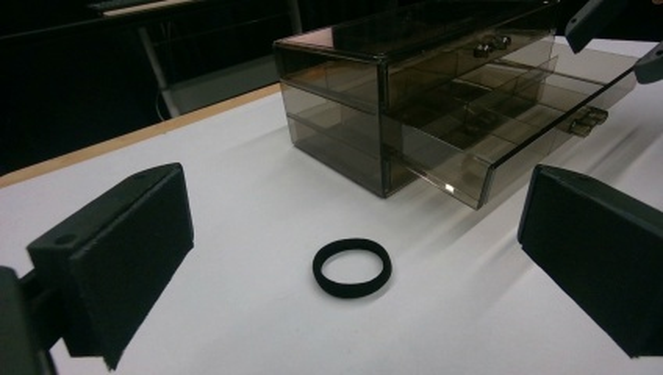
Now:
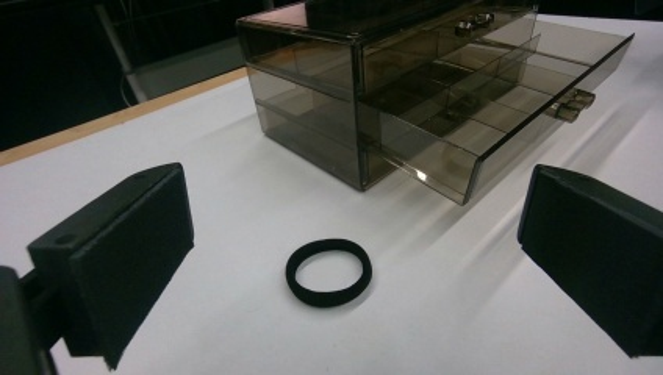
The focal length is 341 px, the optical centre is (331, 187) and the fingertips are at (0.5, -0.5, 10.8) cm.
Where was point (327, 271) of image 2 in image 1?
[351, 265]
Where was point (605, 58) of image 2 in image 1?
[619, 78]
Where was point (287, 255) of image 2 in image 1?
[314, 252]
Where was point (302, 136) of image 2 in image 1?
[330, 147]
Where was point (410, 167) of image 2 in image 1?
[431, 176]
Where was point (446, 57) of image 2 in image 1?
[465, 76]
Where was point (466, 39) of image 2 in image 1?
[484, 60]
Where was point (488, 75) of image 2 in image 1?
[506, 93]
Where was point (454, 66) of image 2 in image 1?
[473, 85]
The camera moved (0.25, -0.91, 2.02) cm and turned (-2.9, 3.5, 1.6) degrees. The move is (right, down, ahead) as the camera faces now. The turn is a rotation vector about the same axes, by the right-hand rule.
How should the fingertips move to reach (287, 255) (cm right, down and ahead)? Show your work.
In image 1: (314, 252)
Lens distortion: small
Corrected for the turn = (314, 252) rotated by (2.9, -3.5, -1.6) degrees = (295, 235)
Shift in y = 235 - 255 = -20 px
Pixels from centre = 235 - 187 = 48 px
Depth = (focal length * move down - pixels from centre * move ahead) / shift = (341 * (-0.91) - 48 * 2.02) / (-20) = (-310.31 - 96.96) / (-20) = -407.27 / (-20) = 20.4 cm
Right of the camera = (x - centre x) * depth / focal length = (287 - 331) * 20.4 / 341 = -2.6 cm
Down from the camera = (y - centre y) * depth / focal length = (255 - 187) * 20.4 / 341 = 4.1 cm
From the fingertips = (right, down, depth) - fingertips = (-2.6, 4.1, 20.4) - (0.5, -0.5, 10.8) = (-3.1, 4.6, 9.6) cm
Would closing now pinch that exact spot? no
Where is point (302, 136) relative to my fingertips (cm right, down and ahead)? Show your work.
In image 1: (330, 147)
Lens distortion: small
Corrected for the turn = (330, 147) rotated by (2.9, -3.5, -1.6) degrees = (308, 130)
Shift in x = 308 - 302 = 6 px, too small to triangulate
Depth ~ 26.6 cm
Right of the camera = (x - centre x) * depth / focal length = (302 - 331) * 26.6 / 341 = -2.3 cm
Down from the camera = (y - centre y) * depth / focal length = (136 - 187) * 26.6 / 341 = -4.0 cm
From the fingertips = (right, down, depth) - fingertips = (-2.3, -4.0, 26.6) - (0.5, -0.5, 10.8) = (-2.8, -3.5, 15.8) cm
Would closing now pinch that exact spot? no
